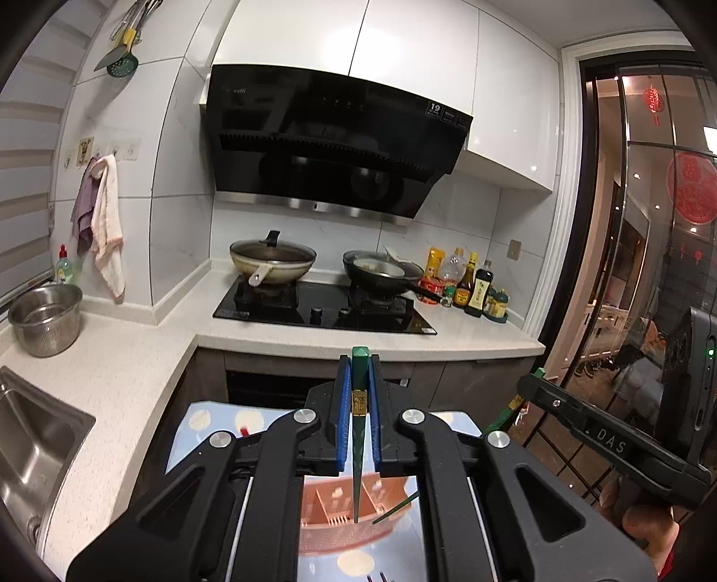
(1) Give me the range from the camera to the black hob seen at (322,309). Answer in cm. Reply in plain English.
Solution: Maybe 97.9 centimeters.
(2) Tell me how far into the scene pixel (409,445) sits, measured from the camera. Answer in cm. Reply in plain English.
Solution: 7.0 centimeters from the camera.
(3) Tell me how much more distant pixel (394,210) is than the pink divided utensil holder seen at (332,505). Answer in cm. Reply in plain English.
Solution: It's 86.9 centimeters farther away.
